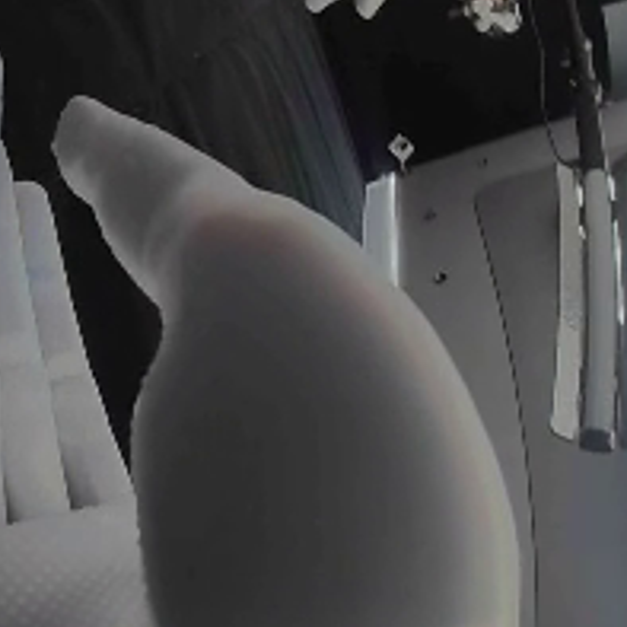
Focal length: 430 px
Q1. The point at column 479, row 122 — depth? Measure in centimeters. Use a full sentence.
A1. The point at column 479, row 122 has a depth from the camera of 290.9 cm.

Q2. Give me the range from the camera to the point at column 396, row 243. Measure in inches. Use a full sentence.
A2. The camera is separated from the point at column 396, row 243 by 102.1 in.

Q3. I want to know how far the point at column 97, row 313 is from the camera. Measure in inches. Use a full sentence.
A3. In camera coordinates, the point at column 97, row 313 has a depth of 25.4 in.

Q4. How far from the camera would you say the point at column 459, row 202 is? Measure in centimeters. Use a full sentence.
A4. From the lens, the point at column 459, row 202 is about 264.9 cm away.

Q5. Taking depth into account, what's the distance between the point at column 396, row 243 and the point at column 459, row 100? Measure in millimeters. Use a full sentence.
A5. The distance of the point at column 396, row 243 from the point at column 459, row 100 is about 1012 mm.

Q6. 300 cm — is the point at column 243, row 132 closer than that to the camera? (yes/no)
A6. yes

